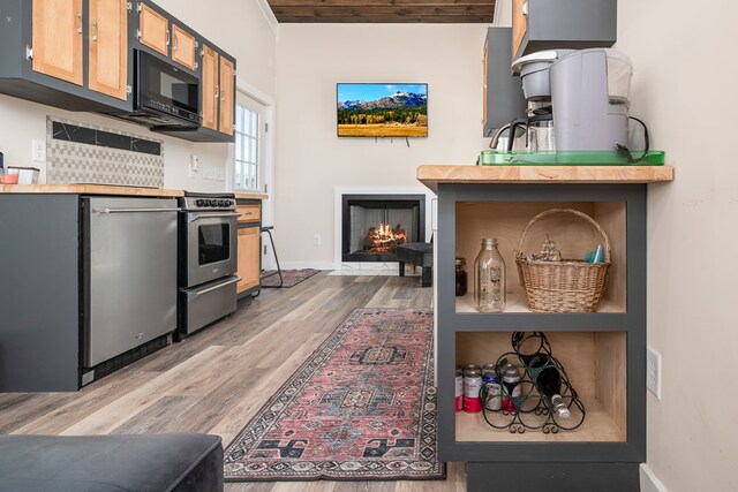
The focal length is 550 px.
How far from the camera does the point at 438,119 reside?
22.2 ft

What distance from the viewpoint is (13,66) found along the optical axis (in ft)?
7.47

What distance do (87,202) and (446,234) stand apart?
1.64m

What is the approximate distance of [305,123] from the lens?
22.6ft

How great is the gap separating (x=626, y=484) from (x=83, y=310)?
2.11 metres

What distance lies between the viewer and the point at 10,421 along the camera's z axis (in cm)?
199

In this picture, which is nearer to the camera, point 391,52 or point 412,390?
point 412,390

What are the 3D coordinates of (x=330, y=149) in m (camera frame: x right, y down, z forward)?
(-0.48, -1.21, 6.86)

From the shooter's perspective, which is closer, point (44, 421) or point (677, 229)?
point (677, 229)

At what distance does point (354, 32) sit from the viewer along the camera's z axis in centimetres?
686

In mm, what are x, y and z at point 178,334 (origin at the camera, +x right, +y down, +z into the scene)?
(-1118, 520, 3227)

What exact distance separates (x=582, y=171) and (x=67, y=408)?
2.03m

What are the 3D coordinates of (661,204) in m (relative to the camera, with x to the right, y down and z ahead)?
(0.74, -0.10, 1.39)

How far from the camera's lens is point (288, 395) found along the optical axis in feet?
7.52

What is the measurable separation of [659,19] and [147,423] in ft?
6.74

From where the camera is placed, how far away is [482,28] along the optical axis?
6730 millimetres

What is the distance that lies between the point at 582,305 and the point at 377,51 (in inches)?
235

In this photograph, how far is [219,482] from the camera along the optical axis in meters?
0.89

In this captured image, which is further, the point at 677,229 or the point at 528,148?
the point at 528,148

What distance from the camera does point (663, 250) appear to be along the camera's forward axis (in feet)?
4.51

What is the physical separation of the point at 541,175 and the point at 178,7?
3.70 m

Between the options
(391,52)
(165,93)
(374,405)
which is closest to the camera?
(374,405)

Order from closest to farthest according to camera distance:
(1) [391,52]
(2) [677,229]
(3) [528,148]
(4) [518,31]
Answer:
(2) [677,229]
(3) [528,148]
(4) [518,31]
(1) [391,52]
